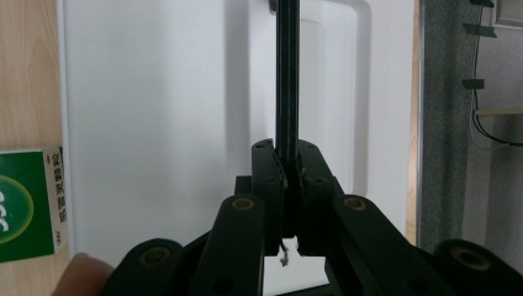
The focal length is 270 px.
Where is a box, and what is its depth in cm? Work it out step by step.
Location: (33, 213)
Opposite edges: (33, 151), (33, 255)
Apparent span = 255 - 151 = 104 px
Actual span ≈ 8.3 cm
Distance from the camera = focal length * actual span / apparent span = 270 * 8.3 / 104 = 21.5 cm
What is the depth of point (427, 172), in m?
1.212
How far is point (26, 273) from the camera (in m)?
0.274
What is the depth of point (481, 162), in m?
1.308
